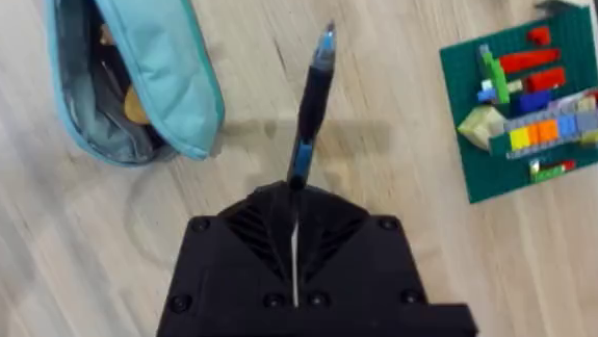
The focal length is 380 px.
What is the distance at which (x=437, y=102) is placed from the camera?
0.379m

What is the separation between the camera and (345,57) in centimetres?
35.9

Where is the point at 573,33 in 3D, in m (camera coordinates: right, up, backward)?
(0.274, 0.135, -0.384)

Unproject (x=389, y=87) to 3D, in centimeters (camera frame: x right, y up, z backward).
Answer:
(8.8, 7.8, -37.0)

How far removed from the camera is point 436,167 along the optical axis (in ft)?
1.281

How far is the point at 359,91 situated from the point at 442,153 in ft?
0.355

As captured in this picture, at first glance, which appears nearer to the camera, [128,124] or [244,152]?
[128,124]

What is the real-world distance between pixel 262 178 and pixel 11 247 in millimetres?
238

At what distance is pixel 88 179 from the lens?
34.4 cm

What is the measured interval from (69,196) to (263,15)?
0.795 feet

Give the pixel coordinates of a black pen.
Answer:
[310,102]

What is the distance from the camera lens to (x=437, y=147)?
1.269ft

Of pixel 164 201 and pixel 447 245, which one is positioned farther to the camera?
pixel 447 245

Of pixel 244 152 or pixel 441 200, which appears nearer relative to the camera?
pixel 244 152

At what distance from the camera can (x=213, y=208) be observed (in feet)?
1.197

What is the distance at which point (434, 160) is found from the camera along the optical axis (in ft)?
1.276

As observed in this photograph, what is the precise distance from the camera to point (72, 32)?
25.6 cm

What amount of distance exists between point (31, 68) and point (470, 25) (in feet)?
1.323
